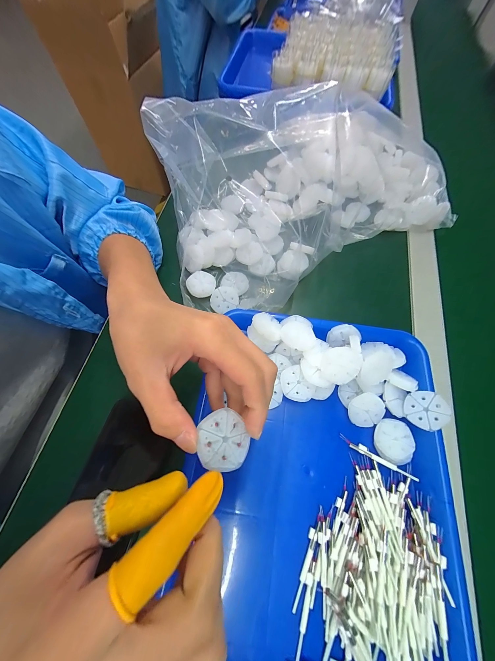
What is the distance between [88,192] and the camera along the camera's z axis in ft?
0.872

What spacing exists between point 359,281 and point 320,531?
0.313 metres

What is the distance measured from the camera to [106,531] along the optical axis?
0.123m

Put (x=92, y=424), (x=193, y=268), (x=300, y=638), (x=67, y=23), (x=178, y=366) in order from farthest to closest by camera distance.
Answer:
1. (x=67, y=23)
2. (x=193, y=268)
3. (x=92, y=424)
4. (x=300, y=638)
5. (x=178, y=366)

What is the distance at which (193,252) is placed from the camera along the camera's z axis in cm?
32.2

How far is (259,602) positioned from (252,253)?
36.8 centimetres

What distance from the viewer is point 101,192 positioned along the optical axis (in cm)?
28.0

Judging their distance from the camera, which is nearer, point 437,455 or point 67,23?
point 437,455

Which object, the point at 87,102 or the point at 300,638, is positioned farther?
the point at 87,102

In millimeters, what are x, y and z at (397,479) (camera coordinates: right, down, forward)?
(153, 151, 235)

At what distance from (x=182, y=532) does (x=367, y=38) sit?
2.471ft

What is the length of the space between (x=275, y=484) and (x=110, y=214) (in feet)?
1.159

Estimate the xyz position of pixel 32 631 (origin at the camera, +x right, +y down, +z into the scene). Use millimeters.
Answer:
(-84, 118, 90)

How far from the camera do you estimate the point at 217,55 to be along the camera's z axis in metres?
0.752

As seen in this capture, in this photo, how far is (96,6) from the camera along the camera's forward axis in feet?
2.699

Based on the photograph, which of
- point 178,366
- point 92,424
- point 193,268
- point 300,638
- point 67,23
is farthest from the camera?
point 67,23

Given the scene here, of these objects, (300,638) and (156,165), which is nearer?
(300,638)

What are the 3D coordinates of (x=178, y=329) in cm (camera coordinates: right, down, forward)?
(-4.6, -0.1, 15.6)

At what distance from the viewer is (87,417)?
262 millimetres

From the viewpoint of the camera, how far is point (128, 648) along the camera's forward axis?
95mm

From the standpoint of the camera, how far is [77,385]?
0.875ft

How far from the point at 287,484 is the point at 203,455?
13.1 cm
